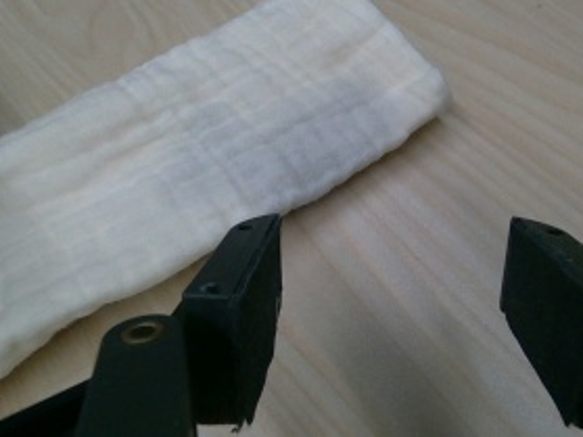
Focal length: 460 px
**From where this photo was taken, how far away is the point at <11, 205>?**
About 16.1 centimeters from the camera.

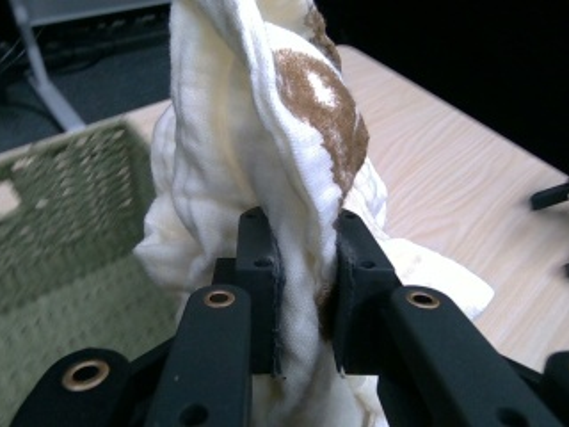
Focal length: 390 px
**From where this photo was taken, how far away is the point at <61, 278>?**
About 32.0 centimeters from the camera.

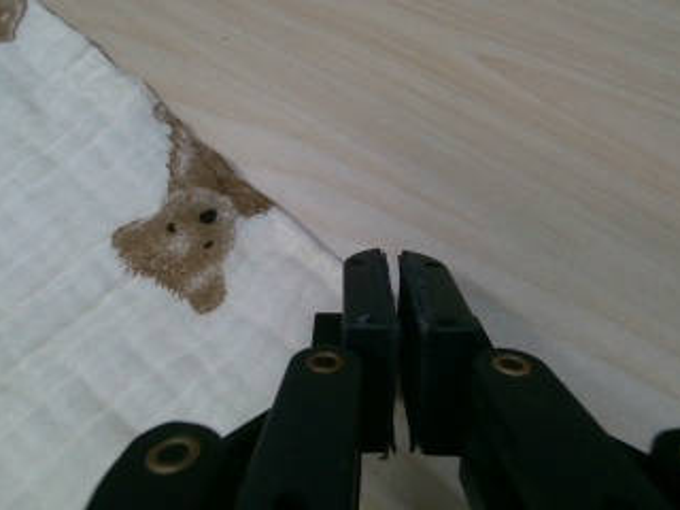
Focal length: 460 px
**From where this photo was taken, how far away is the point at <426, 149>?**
About 13.5 centimeters from the camera.

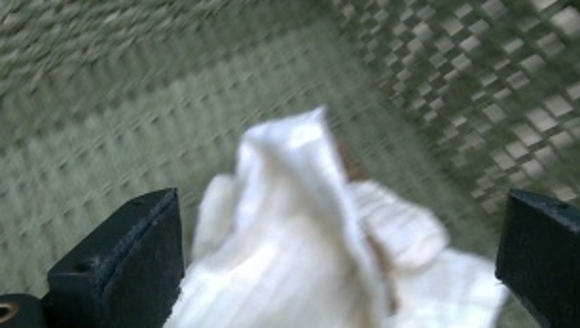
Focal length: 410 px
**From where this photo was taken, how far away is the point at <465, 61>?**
About 17.5 centimeters from the camera.

